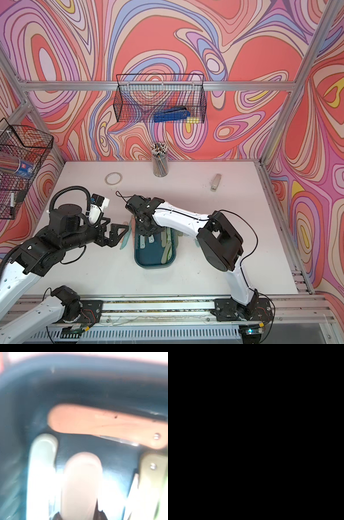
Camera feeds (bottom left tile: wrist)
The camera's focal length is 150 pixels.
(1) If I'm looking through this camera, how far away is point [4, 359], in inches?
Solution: 5.1in.
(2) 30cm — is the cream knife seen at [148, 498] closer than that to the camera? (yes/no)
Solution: Yes.
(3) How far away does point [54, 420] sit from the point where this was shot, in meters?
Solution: 0.124m.
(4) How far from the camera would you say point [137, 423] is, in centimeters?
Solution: 11.9cm.
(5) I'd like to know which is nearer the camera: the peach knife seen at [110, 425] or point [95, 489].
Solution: Point [95, 489].
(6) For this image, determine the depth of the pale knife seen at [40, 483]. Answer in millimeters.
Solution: 138mm.
